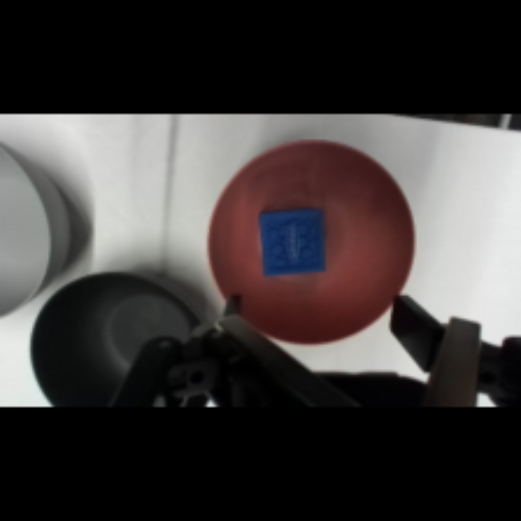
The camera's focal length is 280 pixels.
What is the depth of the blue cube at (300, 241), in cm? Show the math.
True size ≈ 5.7 cm
Opposite edges: (264, 244), (324, 240)
Size in pixels = √((324 - 264)² + (244 - 240)²) = 60 px
Distance = focal length × true size / size in pixels = 280 × 5.7 / 60 = 26.6 cm
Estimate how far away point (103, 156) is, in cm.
28.3
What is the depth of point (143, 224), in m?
0.29
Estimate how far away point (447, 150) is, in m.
0.27
